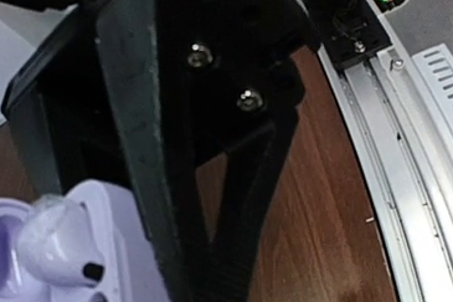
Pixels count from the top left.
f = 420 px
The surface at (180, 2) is 29cm above the tabletop.
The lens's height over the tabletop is 34cm.
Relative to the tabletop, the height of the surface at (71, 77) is 28cm.
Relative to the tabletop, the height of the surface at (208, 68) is 27cm.
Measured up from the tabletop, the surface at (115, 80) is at 29cm.
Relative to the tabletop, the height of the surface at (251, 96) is 26cm.
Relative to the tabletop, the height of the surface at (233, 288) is 26cm.
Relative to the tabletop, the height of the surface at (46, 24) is 29cm.
